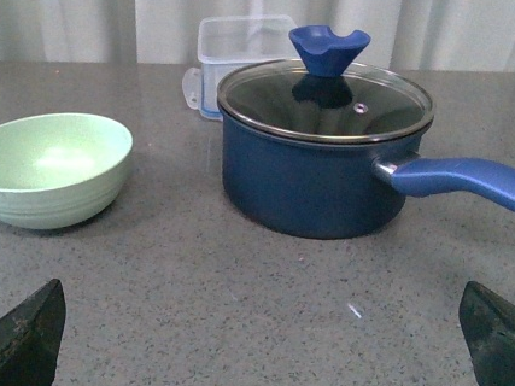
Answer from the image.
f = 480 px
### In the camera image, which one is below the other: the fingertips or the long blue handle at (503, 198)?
the fingertips

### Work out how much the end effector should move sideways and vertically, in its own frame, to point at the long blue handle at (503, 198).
5.8 in to the right; 2.6 in down

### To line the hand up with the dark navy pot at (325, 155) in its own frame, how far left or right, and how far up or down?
2.6 in to the right; 2.9 in down

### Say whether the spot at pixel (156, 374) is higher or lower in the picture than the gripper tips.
lower

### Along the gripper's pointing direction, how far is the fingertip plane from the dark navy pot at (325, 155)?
8.5 in

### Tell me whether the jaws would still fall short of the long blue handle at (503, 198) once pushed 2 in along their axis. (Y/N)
Y

